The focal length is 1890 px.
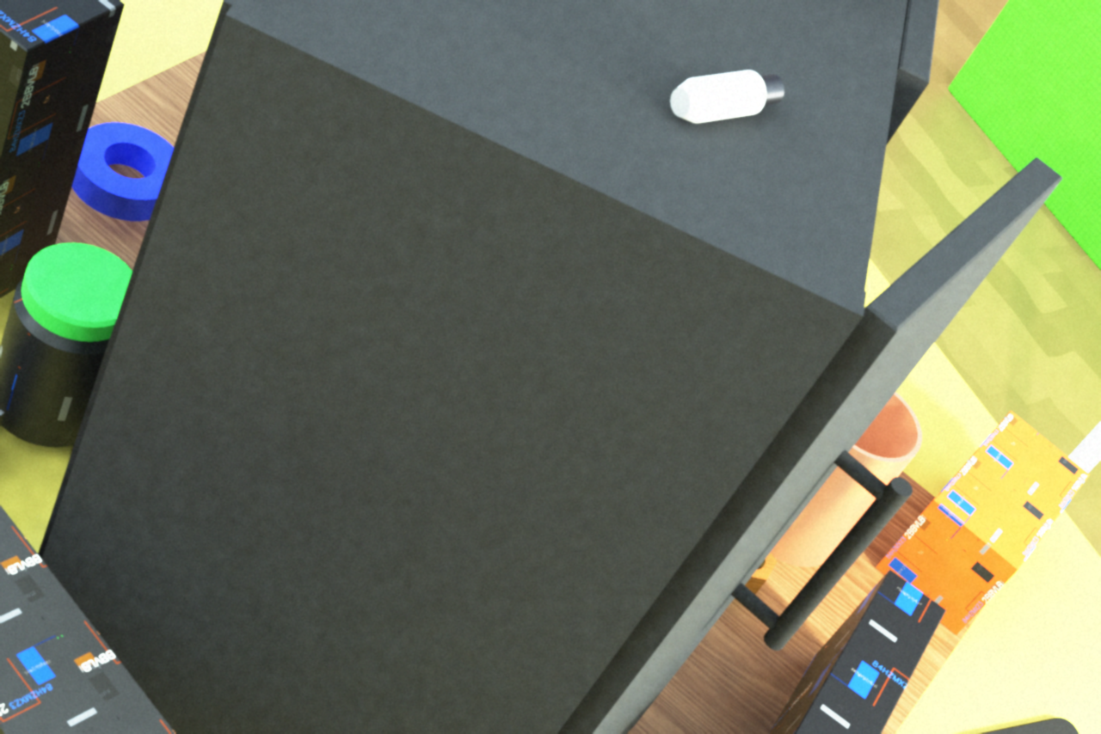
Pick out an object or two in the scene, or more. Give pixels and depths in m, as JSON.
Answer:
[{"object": "plug", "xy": [725, 95], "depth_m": 0.682}, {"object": "box", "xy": [986, 521], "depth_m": 1.169}]

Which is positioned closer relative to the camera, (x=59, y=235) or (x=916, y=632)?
(x=916, y=632)

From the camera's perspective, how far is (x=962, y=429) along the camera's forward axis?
1342mm

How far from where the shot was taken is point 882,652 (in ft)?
3.393

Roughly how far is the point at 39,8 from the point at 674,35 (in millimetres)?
381

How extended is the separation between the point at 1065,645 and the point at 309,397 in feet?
2.234

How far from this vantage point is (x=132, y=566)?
2.706 ft

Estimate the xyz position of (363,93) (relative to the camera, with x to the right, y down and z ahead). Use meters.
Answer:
(-0.063, -0.092, 0.634)

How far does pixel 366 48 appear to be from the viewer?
2.111ft

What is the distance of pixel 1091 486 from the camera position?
235.6cm

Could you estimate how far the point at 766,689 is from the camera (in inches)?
43.70

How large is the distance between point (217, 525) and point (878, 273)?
754 mm

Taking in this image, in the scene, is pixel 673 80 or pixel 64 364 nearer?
pixel 673 80

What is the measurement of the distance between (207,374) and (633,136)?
0.196 meters

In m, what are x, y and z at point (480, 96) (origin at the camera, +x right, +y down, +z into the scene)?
(-0.024, -0.093, 0.650)

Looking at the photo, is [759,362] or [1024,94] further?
[1024,94]

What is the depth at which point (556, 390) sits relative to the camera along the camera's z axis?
0.703 metres

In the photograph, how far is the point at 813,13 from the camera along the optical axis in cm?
77.3
